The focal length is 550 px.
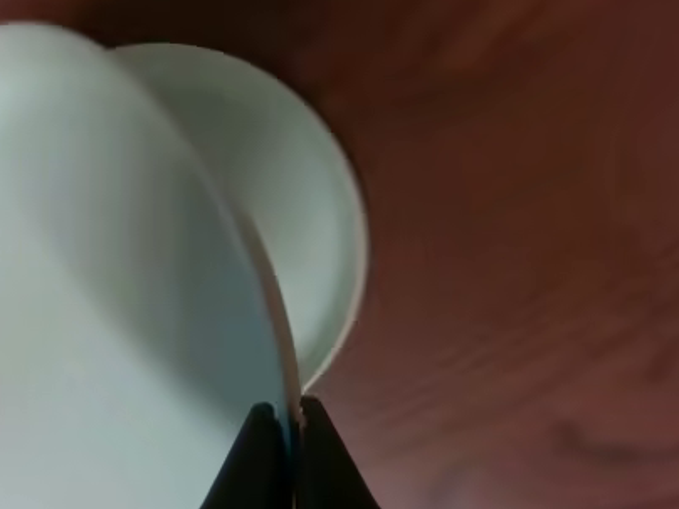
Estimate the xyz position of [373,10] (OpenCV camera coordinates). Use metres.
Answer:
(0.017, -0.121, 0.273)

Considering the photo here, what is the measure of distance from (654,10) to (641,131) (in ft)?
0.196

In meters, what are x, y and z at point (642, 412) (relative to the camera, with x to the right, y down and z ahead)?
(0.147, 0.077, 0.286)

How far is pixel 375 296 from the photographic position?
27.5 centimetres

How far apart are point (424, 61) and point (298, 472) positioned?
24.3 cm

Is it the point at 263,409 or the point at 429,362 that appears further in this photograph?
the point at 429,362

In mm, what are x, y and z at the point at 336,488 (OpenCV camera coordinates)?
(0, 28, 67)

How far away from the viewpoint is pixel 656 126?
0.285 meters

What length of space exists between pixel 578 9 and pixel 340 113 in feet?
0.419

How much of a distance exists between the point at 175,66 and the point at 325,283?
127 millimetres

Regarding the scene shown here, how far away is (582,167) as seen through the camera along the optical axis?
28.2cm

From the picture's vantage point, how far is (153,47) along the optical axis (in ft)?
0.829

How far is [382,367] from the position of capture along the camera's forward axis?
0.276 metres

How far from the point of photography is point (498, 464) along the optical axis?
0.282 meters

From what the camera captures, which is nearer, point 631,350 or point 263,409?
point 263,409

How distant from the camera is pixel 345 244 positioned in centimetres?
26.6

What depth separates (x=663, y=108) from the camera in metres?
0.285

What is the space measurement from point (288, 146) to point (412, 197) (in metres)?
0.066

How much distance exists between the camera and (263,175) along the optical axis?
0.264m

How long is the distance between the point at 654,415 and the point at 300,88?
0.237 m
